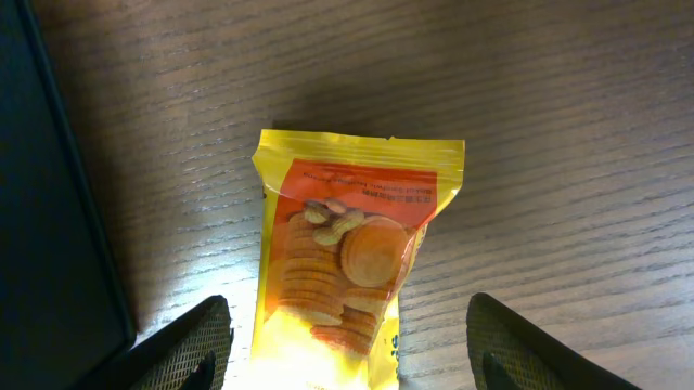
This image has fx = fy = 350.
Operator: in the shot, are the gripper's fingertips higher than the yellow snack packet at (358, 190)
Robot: No.
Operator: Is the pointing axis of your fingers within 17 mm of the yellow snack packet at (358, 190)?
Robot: No.
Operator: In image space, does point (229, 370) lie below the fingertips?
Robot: Yes.
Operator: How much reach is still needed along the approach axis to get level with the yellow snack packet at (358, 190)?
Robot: 14 mm.
